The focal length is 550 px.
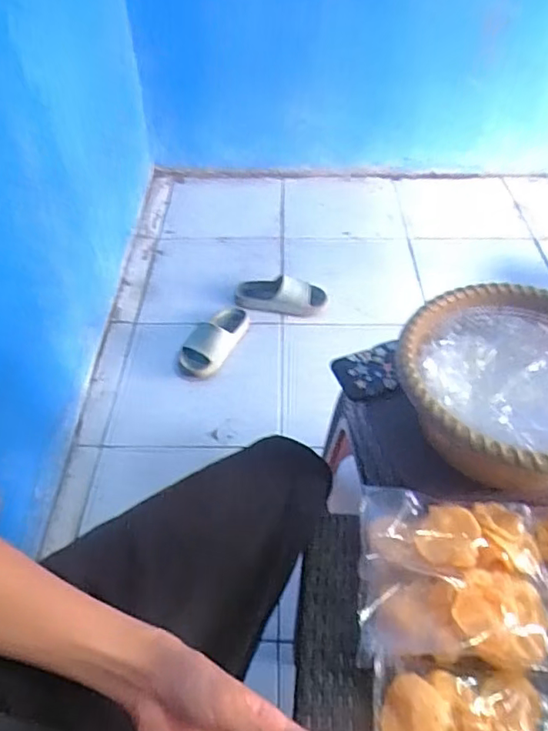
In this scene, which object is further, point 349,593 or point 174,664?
point 349,593

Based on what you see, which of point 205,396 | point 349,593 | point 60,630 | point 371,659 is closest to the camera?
point 60,630

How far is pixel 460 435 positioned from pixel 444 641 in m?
0.192

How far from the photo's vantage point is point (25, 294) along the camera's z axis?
1.024 m

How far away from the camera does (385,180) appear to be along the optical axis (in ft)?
6.721

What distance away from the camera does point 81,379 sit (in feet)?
4.449

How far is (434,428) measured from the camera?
57.9 centimetres

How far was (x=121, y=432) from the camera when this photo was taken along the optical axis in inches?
51.17

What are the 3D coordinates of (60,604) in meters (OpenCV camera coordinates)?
(-0.159, 0.178, 0.408)

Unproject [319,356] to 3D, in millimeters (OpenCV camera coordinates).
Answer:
(120, -23, 1442)

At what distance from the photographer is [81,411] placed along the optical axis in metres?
1.337

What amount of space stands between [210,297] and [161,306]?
5.76 inches

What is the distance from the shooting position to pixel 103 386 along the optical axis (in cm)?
137.9

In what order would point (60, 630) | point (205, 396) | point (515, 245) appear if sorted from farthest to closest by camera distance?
1. point (515, 245)
2. point (205, 396)
3. point (60, 630)

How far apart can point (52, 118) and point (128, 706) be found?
1.084 metres

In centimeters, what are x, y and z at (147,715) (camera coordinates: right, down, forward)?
(-9.1, 25.1, 39.3)

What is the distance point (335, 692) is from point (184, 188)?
5.859ft

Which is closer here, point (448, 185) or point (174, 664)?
point (174, 664)

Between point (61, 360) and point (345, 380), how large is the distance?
2.403 ft

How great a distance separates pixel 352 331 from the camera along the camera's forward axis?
149.8 centimetres

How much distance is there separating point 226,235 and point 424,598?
1.440m

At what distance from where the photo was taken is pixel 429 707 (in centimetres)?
47.6

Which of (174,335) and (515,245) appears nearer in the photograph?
(174,335)
